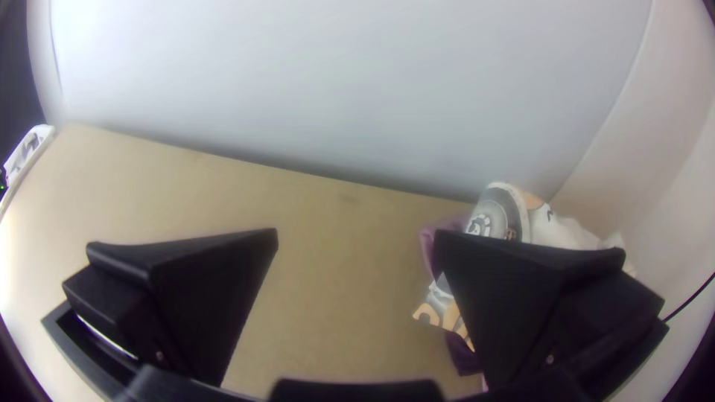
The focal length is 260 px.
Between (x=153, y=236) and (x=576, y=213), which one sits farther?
(x=576, y=213)

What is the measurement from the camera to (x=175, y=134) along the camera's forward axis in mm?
524

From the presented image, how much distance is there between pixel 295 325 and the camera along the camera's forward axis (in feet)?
0.841

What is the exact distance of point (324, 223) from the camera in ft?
1.231

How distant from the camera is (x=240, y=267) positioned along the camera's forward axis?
7.5 cm

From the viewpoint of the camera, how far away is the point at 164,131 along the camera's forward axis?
518mm

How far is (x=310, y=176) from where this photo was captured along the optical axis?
1.443ft

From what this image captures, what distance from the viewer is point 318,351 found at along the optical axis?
23.8cm

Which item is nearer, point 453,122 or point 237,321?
point 237,321

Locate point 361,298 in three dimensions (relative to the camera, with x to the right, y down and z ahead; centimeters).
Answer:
(0.4, 16.4, 30.0)

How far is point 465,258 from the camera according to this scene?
0.272ft

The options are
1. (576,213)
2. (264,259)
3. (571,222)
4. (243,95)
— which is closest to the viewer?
(264,259)

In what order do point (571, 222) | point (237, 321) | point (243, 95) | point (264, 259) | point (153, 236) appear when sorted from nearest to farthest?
1. point (237, 321)
2. point (264, 259)
3. point (571, 222)
4. point (153, 236)
5. point (243, 95)

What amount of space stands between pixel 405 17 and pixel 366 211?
0.324 m

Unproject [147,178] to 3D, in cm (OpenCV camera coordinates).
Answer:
(-38.3, 1.3, 34.7)

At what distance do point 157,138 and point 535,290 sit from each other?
0.771 meters

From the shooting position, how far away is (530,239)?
0.233m

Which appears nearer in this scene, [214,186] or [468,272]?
[468,272]

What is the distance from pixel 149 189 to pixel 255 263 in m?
0.409

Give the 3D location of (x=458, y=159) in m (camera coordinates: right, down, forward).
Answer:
(0.224, -0.025, 0.543)

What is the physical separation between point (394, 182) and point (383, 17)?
14.42 inches

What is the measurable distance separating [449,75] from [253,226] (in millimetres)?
410

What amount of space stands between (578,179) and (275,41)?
32.95 inches
